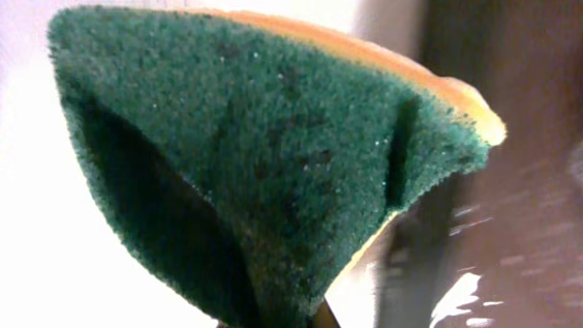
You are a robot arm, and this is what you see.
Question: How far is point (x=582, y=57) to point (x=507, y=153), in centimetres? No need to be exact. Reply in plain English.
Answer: distance from point (x=582, y=57) to point (x=507, y=153) is roughly 5 cm

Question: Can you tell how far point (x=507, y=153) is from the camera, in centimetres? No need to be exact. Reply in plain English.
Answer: Seen from the camera, point (x=507, y=153) lies at a depth of 15 cm.

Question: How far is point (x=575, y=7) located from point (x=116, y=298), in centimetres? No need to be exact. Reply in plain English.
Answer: From point (x=575, y=7) to point (x=116, y=298) it is 23 cm.

